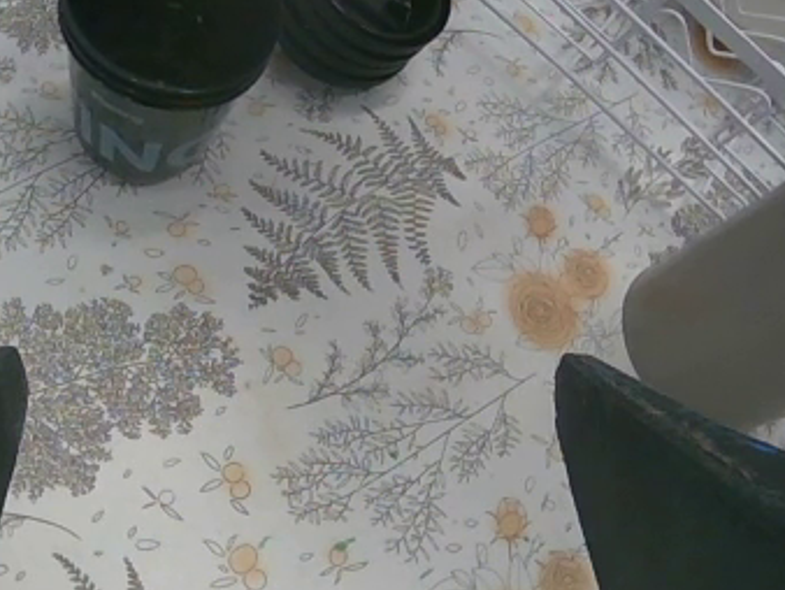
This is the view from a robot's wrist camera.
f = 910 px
### Bucketing x into two bins where bin 0 is the left half, which does the black cup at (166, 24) fall in, column 1 or column 0?
column 0

### Suppose the black cup gets bumped rightward in the photo. Does that move it toward the centre?
yes

